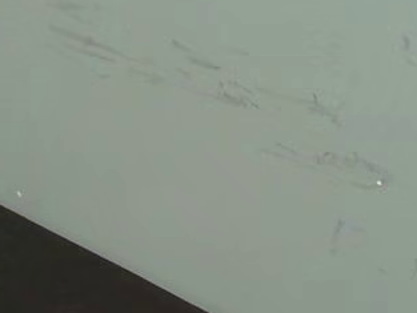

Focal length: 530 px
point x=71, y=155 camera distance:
43.6 cm
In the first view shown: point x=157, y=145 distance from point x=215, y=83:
6.7 cm
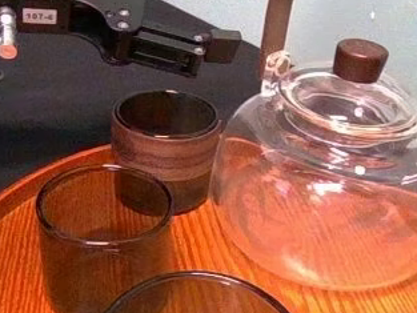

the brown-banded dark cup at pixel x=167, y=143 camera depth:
31.0 cm
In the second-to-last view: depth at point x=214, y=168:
40.8 cm
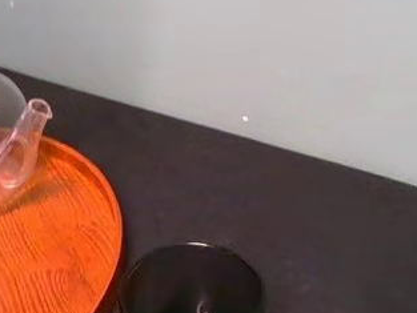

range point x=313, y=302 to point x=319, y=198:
10.9 cm
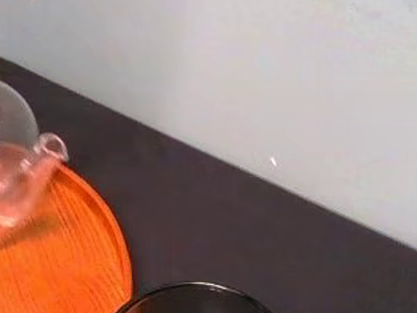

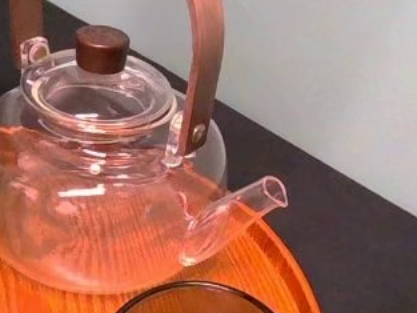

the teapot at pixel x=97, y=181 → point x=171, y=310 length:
8.2 cm
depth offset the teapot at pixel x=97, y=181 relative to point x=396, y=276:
-8.7 cm
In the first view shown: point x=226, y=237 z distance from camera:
41.8 cm
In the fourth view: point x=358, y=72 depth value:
37.0 cm
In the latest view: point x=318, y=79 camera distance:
43.5 cm
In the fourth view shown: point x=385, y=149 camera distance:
37.8 cm
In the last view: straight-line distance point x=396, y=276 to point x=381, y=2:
18.8 cm
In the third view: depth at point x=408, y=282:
31.4 cm
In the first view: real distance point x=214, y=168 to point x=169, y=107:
5.7 cm
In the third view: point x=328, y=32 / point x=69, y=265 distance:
25.4 cm
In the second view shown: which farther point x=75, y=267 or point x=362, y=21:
Point x=362, y=21
